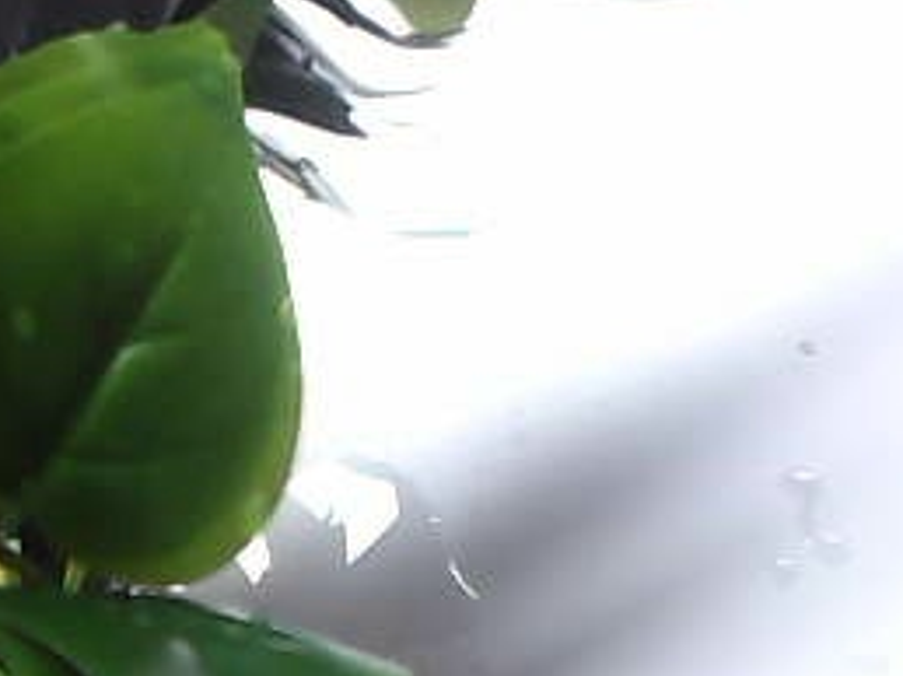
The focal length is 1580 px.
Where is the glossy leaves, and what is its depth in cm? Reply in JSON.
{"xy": [89, 299], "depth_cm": 15.0}
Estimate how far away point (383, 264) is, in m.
0.44
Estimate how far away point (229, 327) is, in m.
0.15
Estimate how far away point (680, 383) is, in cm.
42.4
